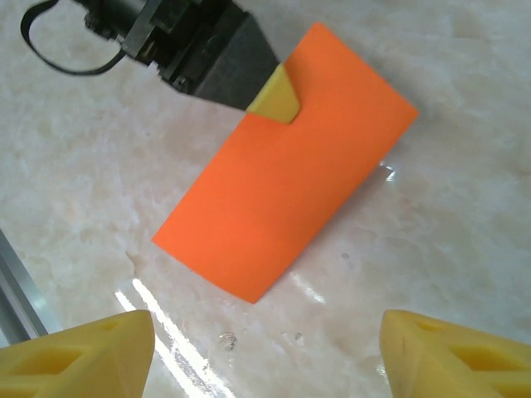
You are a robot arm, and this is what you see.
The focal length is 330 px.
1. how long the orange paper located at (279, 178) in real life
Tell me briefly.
The object referred to as the orange paper located at (279, 178) is roughly 18.9 cm long.
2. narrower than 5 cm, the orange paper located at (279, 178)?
no
